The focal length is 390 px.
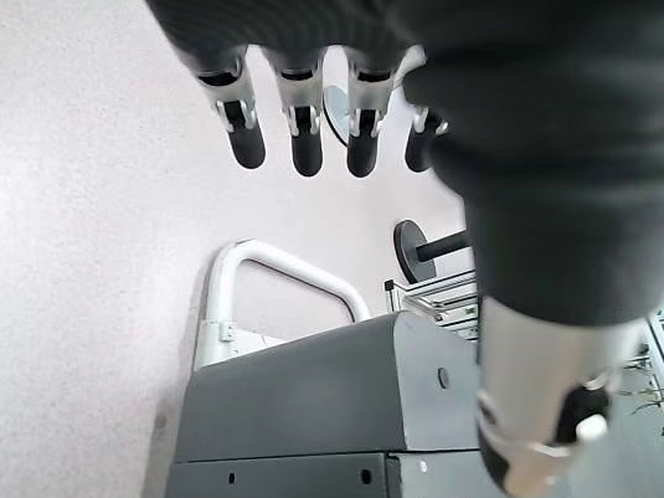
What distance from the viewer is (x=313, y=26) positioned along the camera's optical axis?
3.08 inches

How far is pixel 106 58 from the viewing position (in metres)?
0.82

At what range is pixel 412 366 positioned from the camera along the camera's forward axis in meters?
0.38

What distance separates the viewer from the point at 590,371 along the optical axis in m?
0.06

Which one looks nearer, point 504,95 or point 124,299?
point 504,95

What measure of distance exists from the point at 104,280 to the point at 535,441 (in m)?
0.69

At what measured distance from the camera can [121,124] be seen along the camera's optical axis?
783mm

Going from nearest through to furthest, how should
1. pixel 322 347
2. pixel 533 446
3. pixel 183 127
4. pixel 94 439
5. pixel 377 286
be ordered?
pixel 533 446, pixel 322 347, pixel 94 439, pixel 183 127, pixel 377 286

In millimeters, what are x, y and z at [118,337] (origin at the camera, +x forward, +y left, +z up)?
(611, 335, -140)

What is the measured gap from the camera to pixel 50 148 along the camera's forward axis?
66.5 centimetres

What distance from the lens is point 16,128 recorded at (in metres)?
0.64

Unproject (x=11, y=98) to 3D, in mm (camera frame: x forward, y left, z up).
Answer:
(653, 503, 233)

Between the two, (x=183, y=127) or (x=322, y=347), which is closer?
(x=322, y=347)

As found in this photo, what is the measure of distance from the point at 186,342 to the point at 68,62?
54.8cm

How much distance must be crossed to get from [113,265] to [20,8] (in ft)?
1.58

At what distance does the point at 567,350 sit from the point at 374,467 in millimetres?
313

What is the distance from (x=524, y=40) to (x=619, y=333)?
47mm

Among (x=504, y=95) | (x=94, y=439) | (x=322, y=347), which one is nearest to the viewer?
(x=504, y=95)

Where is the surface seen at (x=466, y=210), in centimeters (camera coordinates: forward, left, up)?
(6.8, -2.3, 0.7)

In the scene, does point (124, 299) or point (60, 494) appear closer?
point (60, 494)

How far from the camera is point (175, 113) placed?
35.45 inches

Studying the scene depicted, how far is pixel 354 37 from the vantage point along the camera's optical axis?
8.0 centimetres

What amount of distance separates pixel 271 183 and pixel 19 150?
0.53 meters
